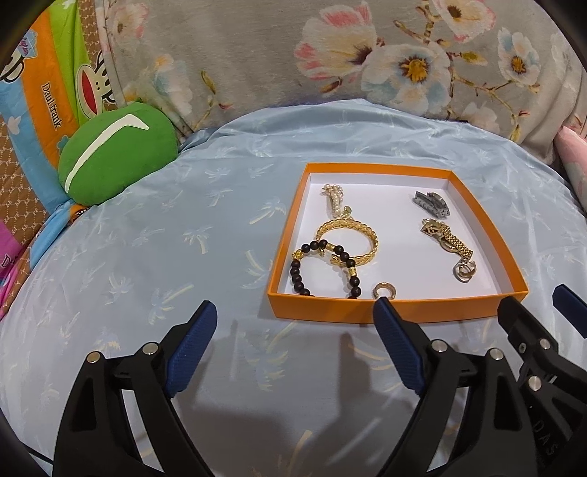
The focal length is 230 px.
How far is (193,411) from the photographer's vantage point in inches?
4.05

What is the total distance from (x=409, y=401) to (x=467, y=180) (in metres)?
0.333

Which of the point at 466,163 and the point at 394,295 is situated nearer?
the point at 394,295

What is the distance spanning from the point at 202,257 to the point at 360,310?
16.1 centimetres

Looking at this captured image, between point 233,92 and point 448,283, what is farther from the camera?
point 233,92

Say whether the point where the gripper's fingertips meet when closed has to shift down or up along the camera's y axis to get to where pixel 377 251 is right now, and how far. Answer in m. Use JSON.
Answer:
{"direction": "up", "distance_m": 0.022}

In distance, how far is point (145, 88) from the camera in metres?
0.428

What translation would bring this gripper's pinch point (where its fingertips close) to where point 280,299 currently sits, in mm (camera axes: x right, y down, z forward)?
(-8, 4, 11)

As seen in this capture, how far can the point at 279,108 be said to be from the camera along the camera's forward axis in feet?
1.450

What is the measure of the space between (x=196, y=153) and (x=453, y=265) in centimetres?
48.4

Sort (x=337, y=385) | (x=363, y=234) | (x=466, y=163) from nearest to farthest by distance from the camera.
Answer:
(x=337, y=385) → (x=363, y=234) → (x=466, y=163)

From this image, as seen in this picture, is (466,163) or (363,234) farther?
(466,163)

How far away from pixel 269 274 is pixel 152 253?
151mm

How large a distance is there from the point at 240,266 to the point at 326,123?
0.345 m

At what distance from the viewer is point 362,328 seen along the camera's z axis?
143mm

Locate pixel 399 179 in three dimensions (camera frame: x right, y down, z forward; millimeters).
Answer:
(146, -80, 279)

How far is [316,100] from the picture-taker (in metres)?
0.449

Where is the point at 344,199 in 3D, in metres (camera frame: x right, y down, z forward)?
(0.063, -0.048, 0.269)

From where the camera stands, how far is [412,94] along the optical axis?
15.03 inches

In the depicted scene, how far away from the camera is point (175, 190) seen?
350 mm

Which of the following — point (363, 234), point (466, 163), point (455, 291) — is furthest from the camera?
point (466, 163)

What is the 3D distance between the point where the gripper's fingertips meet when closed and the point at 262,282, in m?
0.060

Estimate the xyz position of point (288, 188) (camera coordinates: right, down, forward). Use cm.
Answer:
(-0.6, -6.9, 30.6)

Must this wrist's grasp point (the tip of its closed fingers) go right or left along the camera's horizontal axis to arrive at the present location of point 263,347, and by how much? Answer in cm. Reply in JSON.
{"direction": "left", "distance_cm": 2.0}

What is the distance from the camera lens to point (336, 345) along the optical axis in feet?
0.446

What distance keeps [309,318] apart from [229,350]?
61 mm

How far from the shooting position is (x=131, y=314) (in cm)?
16.3
